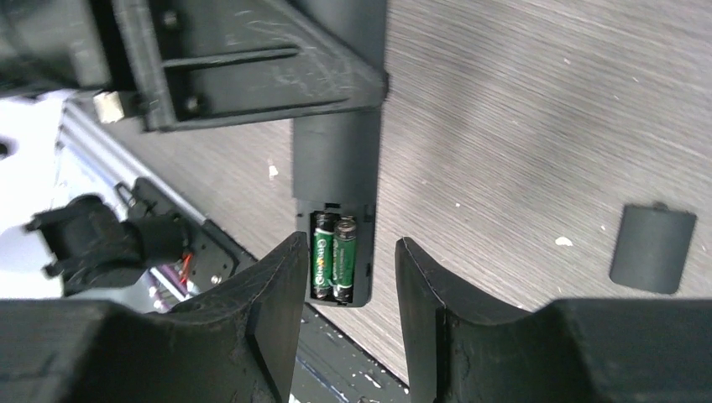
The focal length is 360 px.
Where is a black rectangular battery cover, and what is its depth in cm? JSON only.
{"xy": [656, 230], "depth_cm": 24.0}
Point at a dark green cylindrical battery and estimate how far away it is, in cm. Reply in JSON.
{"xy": [344, 231], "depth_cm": 16.2}
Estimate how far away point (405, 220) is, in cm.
32.7
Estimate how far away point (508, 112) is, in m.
0.279
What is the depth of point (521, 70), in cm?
27.2
